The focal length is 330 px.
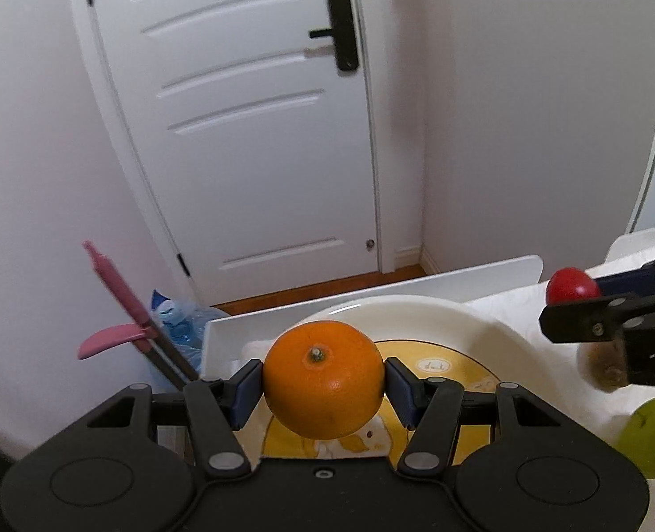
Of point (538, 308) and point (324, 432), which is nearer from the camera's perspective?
point (324, 432)

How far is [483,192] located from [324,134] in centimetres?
52.2

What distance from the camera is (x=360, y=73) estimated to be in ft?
2.942

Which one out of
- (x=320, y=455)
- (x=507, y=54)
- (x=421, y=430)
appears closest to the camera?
(x=421, y=430)

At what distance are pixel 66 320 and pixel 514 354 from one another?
0.790 metres

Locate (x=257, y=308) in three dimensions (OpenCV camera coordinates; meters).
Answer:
(-0.290, 0.177, 1.352)

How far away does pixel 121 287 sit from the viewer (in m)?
0.297

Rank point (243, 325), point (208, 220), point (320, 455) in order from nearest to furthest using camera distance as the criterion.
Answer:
point (320, 455), point (243, 325), point (208, 220)

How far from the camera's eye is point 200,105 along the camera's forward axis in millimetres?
875

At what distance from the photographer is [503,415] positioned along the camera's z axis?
7.3 cm

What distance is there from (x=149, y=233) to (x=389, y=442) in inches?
45.53

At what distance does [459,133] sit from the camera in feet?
2.726

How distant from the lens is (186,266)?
4.013ft

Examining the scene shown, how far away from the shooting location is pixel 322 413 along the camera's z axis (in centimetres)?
11.7

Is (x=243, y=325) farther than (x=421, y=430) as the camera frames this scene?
Yes

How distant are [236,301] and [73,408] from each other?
0.916 meters

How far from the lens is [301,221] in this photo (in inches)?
47.34

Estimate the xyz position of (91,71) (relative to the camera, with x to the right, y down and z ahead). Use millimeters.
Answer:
(-709, -611, 684)

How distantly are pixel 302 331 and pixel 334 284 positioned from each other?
1274 millimetres

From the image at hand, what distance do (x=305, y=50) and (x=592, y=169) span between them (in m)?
0.809

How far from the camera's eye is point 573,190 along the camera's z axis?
462mm

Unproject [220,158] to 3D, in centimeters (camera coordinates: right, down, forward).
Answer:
(-34.5, -35.1, 99.6)

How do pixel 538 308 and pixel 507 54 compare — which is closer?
pixel 538 308
